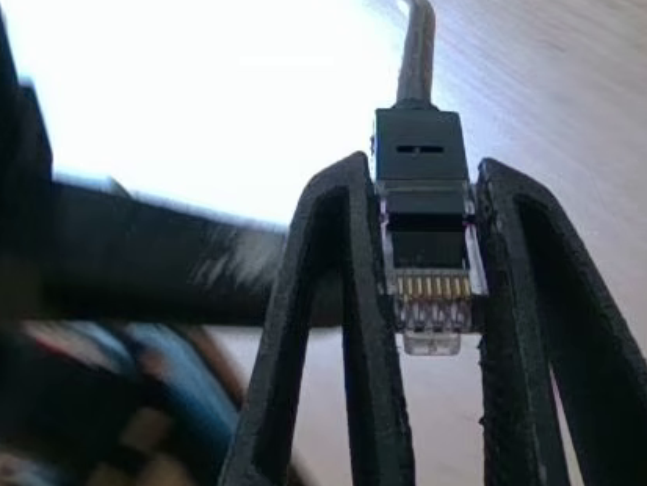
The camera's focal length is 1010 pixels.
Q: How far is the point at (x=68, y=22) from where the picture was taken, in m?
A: About 0.878 m.
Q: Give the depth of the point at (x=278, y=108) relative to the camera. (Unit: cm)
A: It's 61.1 cm away.
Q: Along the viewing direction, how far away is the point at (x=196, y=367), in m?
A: The depth is 0.618 m.
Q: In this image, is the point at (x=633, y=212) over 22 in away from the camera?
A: no
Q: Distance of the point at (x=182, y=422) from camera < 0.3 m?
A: no
